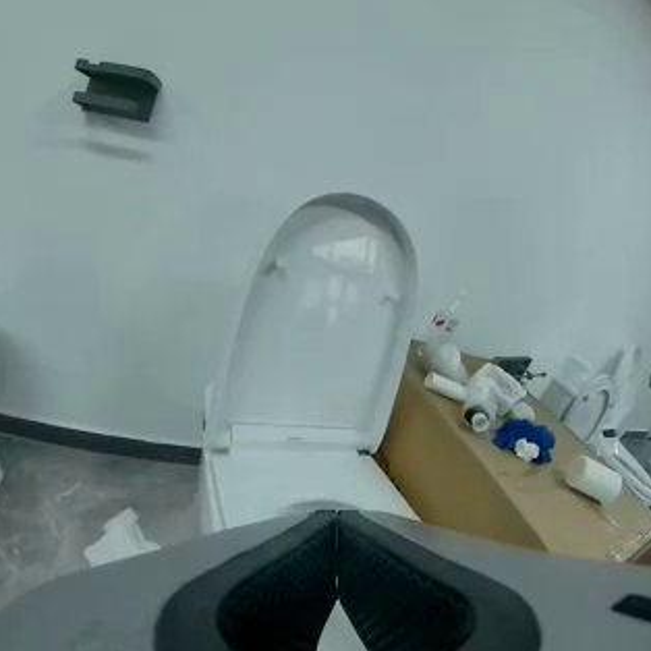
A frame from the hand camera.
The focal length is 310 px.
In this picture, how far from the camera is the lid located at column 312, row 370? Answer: approx. 63.7 cm
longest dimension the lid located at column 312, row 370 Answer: approx. 51.0 cm
